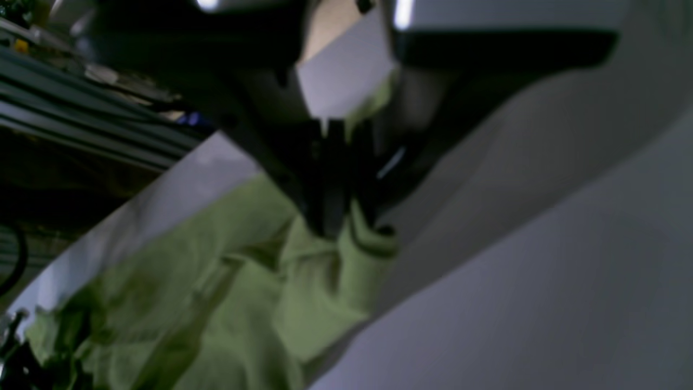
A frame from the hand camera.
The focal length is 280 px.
i need the depth for point (437, 193)
(Unit: centimeters) Tell me briefly. Answer: The depth of point (437, 193) is 16.0 cm.
is point (662, 285) more distant from the lens than point (581, 193) Answer: No.
Report the depth value at point (438, 316). (Unit: centimeters) Tell me briefly. Answer: Relative to the camera, point (438, 316) sits at a depth of 14.4 cm.
Compared to point (499, 202), how much farther from the lens is point (135, 181)? (Unit: centimeters) Tell me briefly. Answer: The distance from the camera to point (135, 181) exceeds that to point (499, 202) by 89.6 cm.
How far is point (556, 336) from me, looking through this camera? (Unit: centimeters) Tell me briefly. Answer: In camera coordinates, point (556, 336) has a depth of 12.0 cm.
